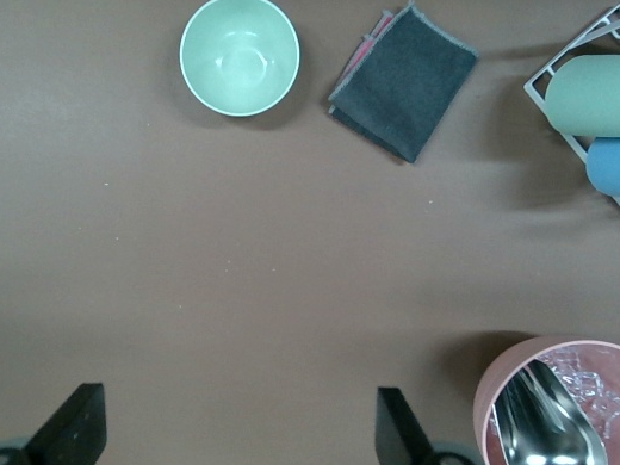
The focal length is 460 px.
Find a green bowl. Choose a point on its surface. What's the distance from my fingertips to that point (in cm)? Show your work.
Where the fingertips would meet: at (244, 397), depth ≈ 16.4 cm
Green bowl: at (239, 49), depth ≈ 50.0 cm
Forward = object depth - fingertip depth = 50.0 - 16.4 = 33.6 cm
Right of the fingertips ≈ -2.8 cm
Down from the fingertips ≈ -25.6 cm
Total distance = √(forward² + right² + down²) = √(33.6² + (-2.8)² + (-25.6)²) = 42.3 cm
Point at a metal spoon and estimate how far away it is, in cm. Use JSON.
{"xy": [546, 431], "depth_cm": 49.0}
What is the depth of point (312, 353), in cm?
55.2
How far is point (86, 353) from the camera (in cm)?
55.2
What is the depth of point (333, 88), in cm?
51.8
